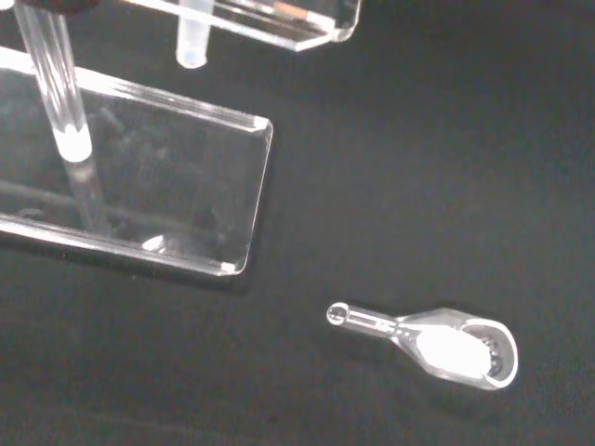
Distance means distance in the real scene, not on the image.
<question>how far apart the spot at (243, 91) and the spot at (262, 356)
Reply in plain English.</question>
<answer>Estimated: 15.9 centimeters.</answer>
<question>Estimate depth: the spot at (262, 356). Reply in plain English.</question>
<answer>The spot at (262, 356) sits about 29.5 centimeters away.</answer>
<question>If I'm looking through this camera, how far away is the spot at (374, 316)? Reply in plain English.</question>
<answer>Close to 31.3 centimeters.</answer>
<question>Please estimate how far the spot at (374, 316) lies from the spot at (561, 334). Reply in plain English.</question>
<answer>About 11.9 centimeters, straight-line.</answer>
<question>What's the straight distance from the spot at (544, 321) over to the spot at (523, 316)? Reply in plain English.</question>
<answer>~1.3 centimeters</answer>
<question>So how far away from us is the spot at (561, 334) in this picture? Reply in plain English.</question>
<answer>Approximately 34.0 centimeters.</answer>
